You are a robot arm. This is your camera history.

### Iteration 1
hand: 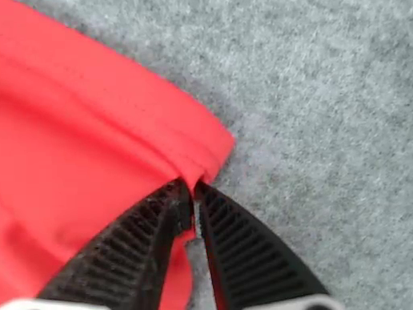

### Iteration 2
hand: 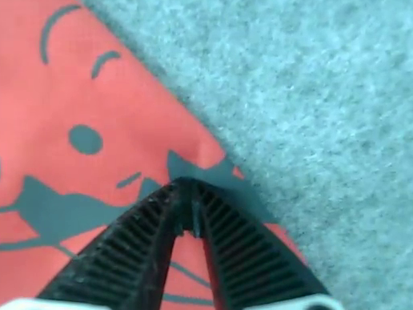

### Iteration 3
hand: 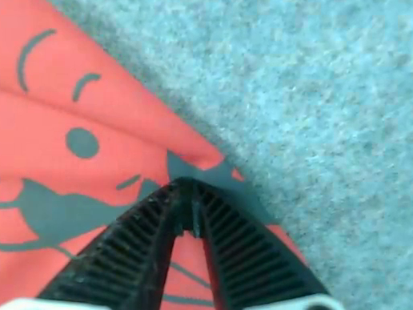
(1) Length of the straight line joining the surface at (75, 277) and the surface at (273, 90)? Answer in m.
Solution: 0.073
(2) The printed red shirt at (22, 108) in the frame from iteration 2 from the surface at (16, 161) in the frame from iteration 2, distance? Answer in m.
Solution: 0.020
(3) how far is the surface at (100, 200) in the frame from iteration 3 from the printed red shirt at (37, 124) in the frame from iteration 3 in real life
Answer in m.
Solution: 0.033
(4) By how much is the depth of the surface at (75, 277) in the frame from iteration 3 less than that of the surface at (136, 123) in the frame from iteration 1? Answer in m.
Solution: 0.040
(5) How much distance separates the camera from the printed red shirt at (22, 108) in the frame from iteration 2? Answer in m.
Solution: 0.117
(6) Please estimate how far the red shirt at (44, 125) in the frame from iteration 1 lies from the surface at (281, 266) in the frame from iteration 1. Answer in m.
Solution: 0.093
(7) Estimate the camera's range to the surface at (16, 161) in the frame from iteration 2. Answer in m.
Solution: 0.124
